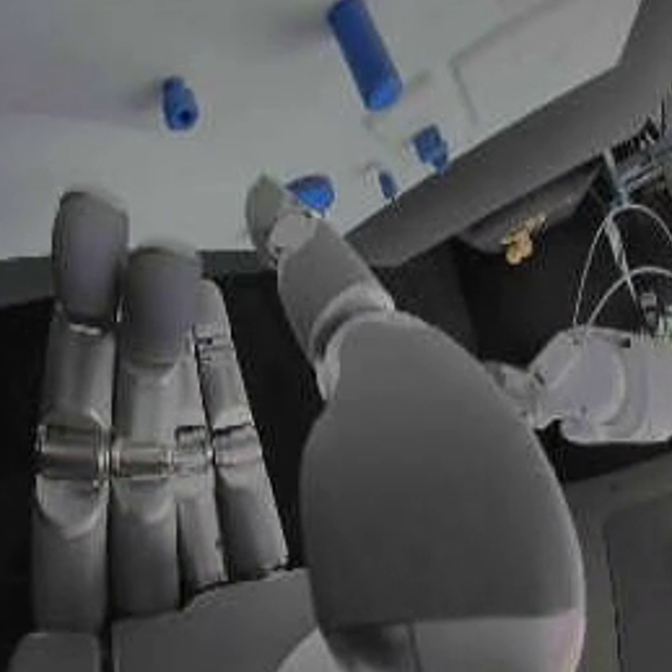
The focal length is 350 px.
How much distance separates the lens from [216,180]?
0.673ft

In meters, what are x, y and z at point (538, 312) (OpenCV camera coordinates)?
(1.675, -0.176, 2.674)

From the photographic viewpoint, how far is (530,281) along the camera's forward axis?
2.720m

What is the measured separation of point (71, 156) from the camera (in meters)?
0.120

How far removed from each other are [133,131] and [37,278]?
0.145 m

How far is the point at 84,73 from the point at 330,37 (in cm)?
10.4

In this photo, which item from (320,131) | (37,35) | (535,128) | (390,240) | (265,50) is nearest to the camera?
(37,35)

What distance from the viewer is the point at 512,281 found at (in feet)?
9.291

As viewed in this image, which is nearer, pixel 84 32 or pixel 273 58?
pixel 84 32

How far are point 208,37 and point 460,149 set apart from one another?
28.1 centimetres

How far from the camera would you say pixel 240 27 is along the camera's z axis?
11.3 centimetres

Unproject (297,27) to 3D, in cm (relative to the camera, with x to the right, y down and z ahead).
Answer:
(-1.3, -10.4, 12.6)

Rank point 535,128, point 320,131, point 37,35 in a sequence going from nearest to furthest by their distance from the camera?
1. point 37,35
2. point 320,131
3. point 535,128

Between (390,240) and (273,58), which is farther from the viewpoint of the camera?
(390,240)

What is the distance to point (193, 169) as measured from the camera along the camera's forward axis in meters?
0.182

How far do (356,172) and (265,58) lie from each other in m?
0.165

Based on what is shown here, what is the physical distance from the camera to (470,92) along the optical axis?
23.1cm

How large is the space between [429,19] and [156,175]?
0.522ft

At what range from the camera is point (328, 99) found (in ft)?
0.605

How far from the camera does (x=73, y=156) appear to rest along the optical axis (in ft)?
0.399

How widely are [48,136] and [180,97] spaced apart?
2.29 inches

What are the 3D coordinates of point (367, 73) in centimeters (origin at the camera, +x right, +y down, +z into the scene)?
(1.3, -7.7, 11.8)

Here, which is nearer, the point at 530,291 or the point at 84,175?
the point at 84,175
